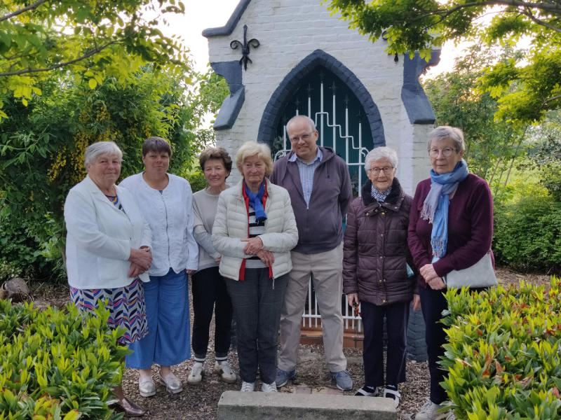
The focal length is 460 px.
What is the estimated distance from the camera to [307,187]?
3.81m

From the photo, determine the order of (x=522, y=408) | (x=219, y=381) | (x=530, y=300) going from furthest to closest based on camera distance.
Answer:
(x=219, y=381) > (x=530, y=300) > (x=522, y=408)

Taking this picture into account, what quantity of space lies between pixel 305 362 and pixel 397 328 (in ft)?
4.72

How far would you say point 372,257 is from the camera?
11.1ft

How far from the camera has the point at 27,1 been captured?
9.36 ft

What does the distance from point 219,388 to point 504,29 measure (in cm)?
465

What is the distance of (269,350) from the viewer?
11.7 ft

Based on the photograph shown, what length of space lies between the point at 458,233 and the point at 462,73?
8.59m

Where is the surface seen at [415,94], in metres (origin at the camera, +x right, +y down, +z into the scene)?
(1.36, -1.16, 4.68)

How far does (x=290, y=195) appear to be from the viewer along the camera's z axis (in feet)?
12.4

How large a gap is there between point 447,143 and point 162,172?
2021 millimetres

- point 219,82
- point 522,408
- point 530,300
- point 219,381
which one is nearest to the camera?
point 522,408

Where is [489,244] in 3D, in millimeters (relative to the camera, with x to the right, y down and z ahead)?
(1314, 218, 2918)

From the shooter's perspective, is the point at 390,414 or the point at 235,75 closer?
the point at 390,414

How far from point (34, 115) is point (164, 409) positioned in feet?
11.9

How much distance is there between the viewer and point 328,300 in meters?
3.91

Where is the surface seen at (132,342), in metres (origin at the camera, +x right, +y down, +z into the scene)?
(-1.04, 0.94, 3.27)

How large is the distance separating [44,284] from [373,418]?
20.4 ft

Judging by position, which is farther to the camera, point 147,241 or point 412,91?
point 412,91

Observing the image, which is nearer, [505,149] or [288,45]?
[288,45]

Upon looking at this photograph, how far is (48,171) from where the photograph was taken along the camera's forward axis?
5480mm

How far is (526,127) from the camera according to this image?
398 inches

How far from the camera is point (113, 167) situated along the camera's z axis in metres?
3.14
